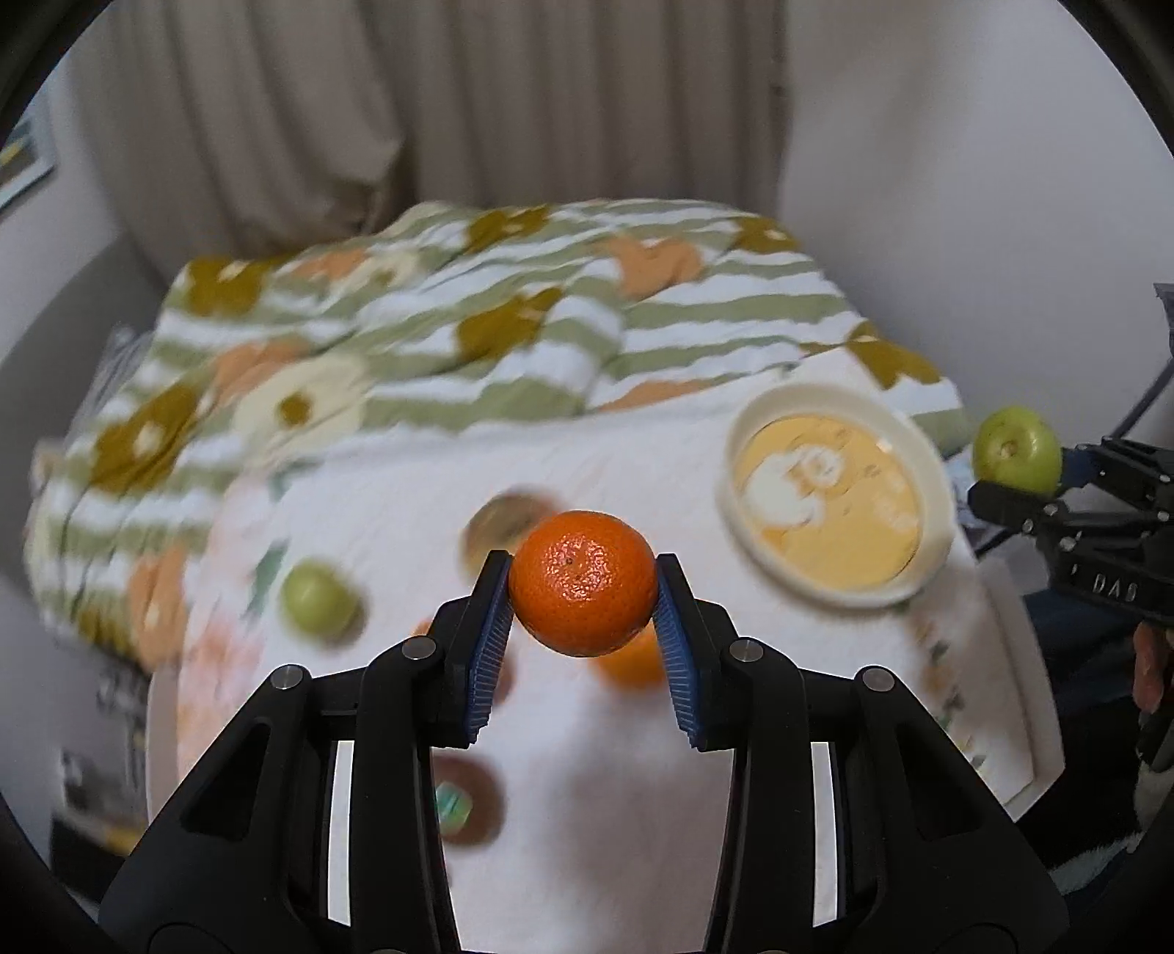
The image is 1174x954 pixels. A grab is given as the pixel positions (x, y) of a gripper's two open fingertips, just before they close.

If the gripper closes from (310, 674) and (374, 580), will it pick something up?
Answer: No

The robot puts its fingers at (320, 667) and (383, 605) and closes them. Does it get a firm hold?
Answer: No

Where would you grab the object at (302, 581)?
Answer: [[299, 651], [351, 567]]

